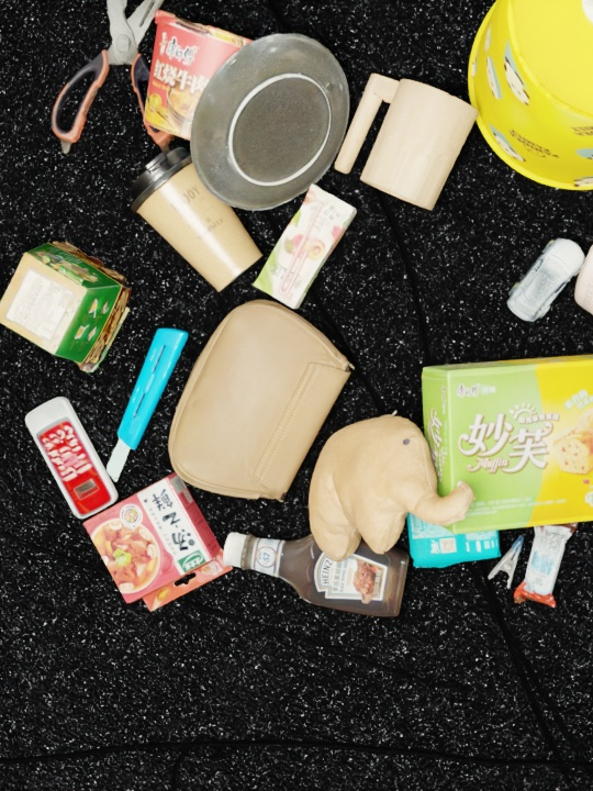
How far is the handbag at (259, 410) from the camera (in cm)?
105.0
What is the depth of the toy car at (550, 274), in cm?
101.1
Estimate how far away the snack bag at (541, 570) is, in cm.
104.2
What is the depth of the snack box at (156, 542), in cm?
110.9
